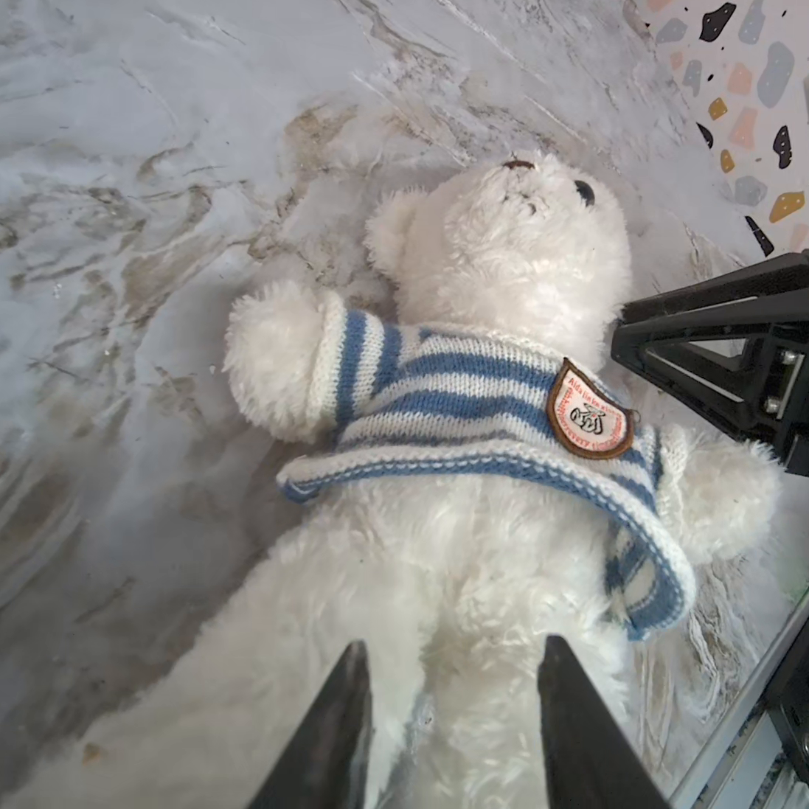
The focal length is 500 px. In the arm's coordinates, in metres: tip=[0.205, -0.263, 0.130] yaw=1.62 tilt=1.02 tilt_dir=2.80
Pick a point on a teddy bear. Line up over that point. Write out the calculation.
Teddy bear: at (511, 515)
Going straight down, the gripper lands at: (282, 663)
Gap right in the image ≈ 0.040 m
Gap up in the image ≈ 0.038 m
Image right, in the arm's axes = (cos(yaw), sin(yaw)) = (cos(1.62), sin(1.62)) = (-0.049, 0.999)
Image up, in the arm's axes = (-sin(yaw), cos(yaw)) = (-0.999, -0.049)
Move = gap right · image right + gap up · image up = 0.040 · (-0.049, 0.999) + 0.038 · (-0.999, -0.049) = (-0.040, 0.038) m
Target = tip + move = (0.205, -0.263) + (-0.040, 0.038) = (0.165, -0.225) m
Distance to move = √((-0.040)² + 0.038²) = 0.055 m
Lined up before the move (within 0.02 m)? 0.055 ≥ 0.02, so no
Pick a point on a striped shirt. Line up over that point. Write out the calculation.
Striped shirt: at (432, 398)
Going straight down, the gripper lands at: (282, 663)
Gap right in the image ≈ 0.019 m
Gap up in the image ≈ 0.075 m
Image right, in the arm's axes = (cos(yaw), sin(yaw)) = (cos(1.62), sin(1.62)) = (-0.049, 0.999)
Image up, in the arm's axes = (-sin(yaw), cos(yaw)) = (-0.999, -0.049)
Move = gap right · image right + gap up · image up = 0.019 · (-0.049, 0.999) + 0.075 · (-0.999, -0.049) = (-0.076, 0.015) m
Target = tip + move = (0.205, -0.263) + (-0.076, 0.015) = (0.129, -0.248) m
Distance to move = √((-0.076)² + 0.015²) = 0.077 m
Lined up before the move (within 0.02 m)? 0.077 ≥ 0.02, so no
